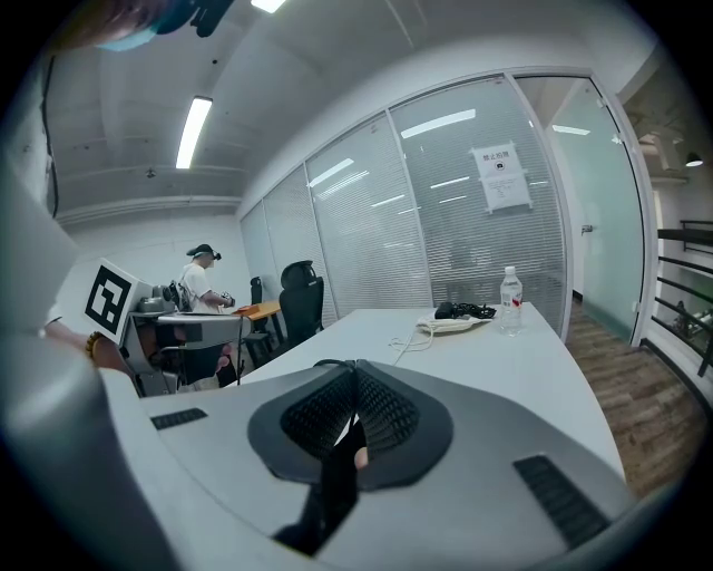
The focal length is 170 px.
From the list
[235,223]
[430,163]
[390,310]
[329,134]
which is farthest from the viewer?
[235,223]

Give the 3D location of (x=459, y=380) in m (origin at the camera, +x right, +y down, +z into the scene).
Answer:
(0.252, 0.246, 0.341)

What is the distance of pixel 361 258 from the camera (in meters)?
1.605

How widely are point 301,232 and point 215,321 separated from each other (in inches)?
79.96

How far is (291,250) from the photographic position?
217.3cm

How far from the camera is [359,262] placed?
1631mm

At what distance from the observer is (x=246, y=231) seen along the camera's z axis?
286.3 centimetres

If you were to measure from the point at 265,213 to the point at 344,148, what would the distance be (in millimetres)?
1642

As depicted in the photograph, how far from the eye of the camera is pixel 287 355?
2.140ft

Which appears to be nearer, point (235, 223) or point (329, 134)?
point (329, 134)

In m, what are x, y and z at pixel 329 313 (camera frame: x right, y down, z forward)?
(-0.346, 0.409, 2.037)

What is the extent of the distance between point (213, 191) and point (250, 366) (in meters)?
3.321

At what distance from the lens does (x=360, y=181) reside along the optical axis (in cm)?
142.4

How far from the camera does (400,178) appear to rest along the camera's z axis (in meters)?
1.232

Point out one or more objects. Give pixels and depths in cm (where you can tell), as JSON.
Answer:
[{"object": "dark strip", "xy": [328, 492]}, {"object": "notice", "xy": [500, 178], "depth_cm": 84.2}]

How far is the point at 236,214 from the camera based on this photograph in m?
3.041

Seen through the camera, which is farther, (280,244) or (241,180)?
(241,180)

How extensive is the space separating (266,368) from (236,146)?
339.1 cm
